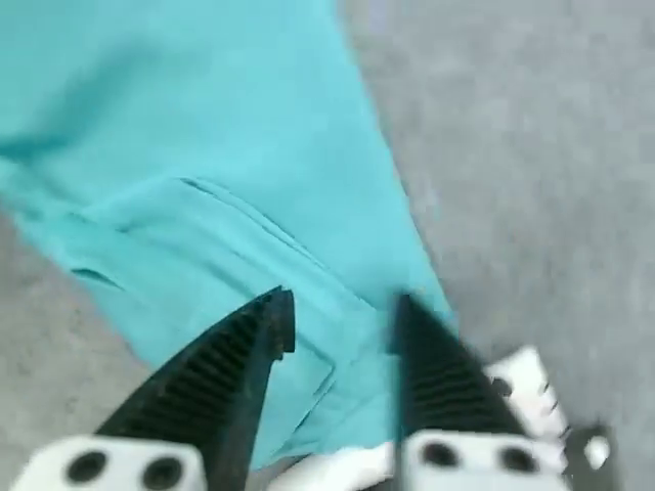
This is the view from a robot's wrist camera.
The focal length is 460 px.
measured depth of the teal shirt at (x=204, y=153): 17.7 centimetres
distance from camera to the spot at (x=466, y=440): 7.9 centimetres
the spot at (x=40, y=193) camera distance: 17.5 centimetres
closer to viewer the spot at (x=516, y=440) vs the spot at (x=307, y=314): the spot at (x=516, y=440)
